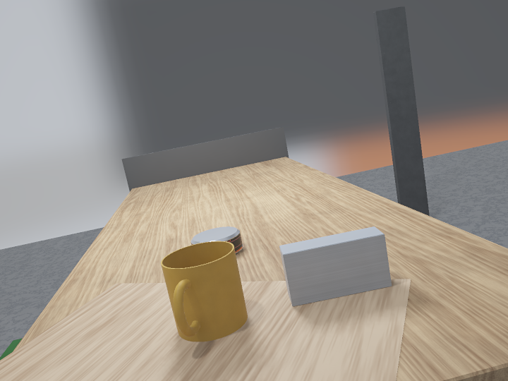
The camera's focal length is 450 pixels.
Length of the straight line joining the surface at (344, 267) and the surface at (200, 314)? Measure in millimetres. 171 mm
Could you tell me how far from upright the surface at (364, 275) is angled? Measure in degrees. 0 degrees
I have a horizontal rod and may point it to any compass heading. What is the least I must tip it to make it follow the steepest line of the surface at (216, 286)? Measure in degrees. 90 degrees
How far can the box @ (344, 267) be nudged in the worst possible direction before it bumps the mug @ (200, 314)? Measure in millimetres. 52 mm
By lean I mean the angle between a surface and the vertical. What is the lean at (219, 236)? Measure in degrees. 89 degrees
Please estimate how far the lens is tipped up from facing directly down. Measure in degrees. 79 degrees
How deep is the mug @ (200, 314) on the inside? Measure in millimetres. 78 mm
